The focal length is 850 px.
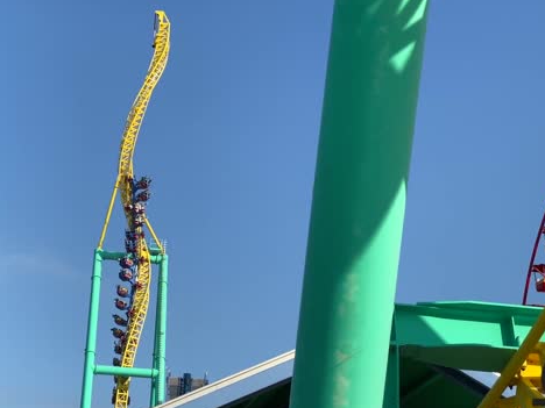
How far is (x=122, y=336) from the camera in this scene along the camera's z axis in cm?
5125

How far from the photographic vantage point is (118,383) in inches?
1939

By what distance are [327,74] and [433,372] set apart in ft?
32.4

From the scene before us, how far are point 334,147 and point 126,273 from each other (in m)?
47.9

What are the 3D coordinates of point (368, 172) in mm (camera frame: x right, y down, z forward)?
(413, -135, 3683)

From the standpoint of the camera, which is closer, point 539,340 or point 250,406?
point 539,340

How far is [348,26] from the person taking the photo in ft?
12.8

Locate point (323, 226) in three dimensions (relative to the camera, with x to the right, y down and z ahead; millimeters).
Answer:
(220, 96, 3706)

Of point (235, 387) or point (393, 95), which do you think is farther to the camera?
point (235, 387)

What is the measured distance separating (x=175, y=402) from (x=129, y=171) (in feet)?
126

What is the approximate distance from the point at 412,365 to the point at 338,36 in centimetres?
941

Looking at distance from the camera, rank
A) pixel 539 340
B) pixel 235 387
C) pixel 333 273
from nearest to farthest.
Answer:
pixel 333 273 → pixel 539 340 → pixel 235 387

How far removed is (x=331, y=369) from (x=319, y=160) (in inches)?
36.2

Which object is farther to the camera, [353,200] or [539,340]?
[539,340]

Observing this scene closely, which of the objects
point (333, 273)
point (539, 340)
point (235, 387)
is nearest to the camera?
point (333, 273)

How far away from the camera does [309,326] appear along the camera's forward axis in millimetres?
3696

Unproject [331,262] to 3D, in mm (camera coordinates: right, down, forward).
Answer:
(252, 250, 3663)

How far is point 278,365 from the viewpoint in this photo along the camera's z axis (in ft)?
39.9

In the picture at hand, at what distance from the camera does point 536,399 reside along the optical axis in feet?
28.8

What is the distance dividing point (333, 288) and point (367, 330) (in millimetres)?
232

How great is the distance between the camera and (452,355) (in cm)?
917

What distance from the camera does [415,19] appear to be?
3992mm

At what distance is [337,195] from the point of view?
369 centimetres
